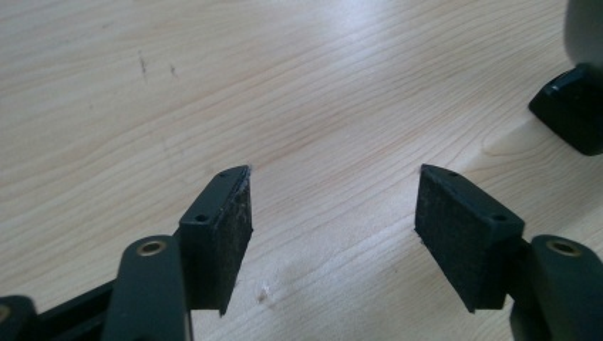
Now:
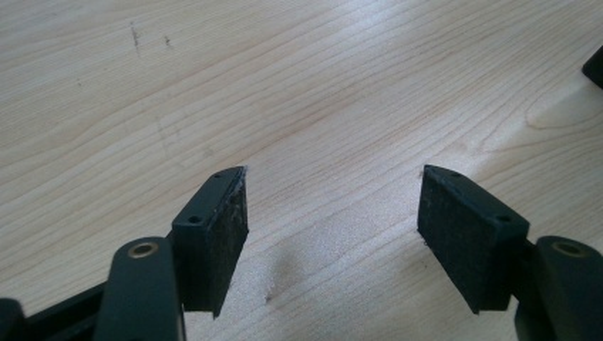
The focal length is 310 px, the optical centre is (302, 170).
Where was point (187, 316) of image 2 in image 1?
[193, 313]
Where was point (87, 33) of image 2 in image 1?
[98, 60]
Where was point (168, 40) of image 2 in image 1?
[173, 69]
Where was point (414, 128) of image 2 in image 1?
[389, 153]
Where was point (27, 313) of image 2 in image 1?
[39, 310]
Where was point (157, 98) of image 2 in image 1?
[163, 121]
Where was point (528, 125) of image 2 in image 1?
[483, 152]
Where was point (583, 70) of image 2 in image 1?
[529, 106]
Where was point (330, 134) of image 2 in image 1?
[317, 156]
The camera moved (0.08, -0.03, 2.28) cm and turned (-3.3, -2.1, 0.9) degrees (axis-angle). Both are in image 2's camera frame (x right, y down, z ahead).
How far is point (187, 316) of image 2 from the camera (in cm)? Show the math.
Same point in image 1: (193, 313)
Lens distortion: small
Corrected for the turn = (193, 313) rotated by (3.3, 2.1, -0.9) degrees = (210, 292)
Parallax in y = 292 - 316 = -24 px
Pixels from centre = 292 - 170 = 122 px
Depth = (focal length × move down - pixels from centre × move ahead) / parallax = (310 × (-0.03) - 122 × 2.28) / (-24) = (-9.3 - 278.16) / (-24) = -287.46 / (-24) = 12.0 cm
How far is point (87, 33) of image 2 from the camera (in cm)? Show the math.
Same point in image 1: (98, 60)
Lens distortion: small
Corrected for the turn = (98, 60) rotated by (3.3, 2.1, -0.9) degrees = (108, 45)
Parallax in x = 108 - 87 = 21 px
Pixels from centre = 108 - 302 = -194 px
Depth = (focal length × move right - pixels from centre × move ahead) / parallax = (310 × 0.08 - (-194) × 2.28) / 21 = (24.8 - (-442.32)) / 21 = 467.12 / 21 = 22.2 cm
